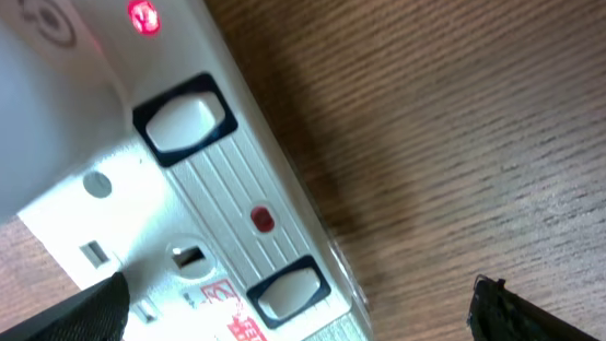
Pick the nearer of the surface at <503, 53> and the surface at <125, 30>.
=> the surface at <125, 30>
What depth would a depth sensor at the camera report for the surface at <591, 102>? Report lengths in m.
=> approximately 0.097 meters
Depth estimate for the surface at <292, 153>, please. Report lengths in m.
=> approximately 0.106 meters
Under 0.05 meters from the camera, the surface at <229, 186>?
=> no
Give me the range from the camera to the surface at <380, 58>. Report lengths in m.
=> approximately 0.095 meters
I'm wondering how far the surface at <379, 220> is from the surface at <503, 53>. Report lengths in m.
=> approximately 0.059 meters
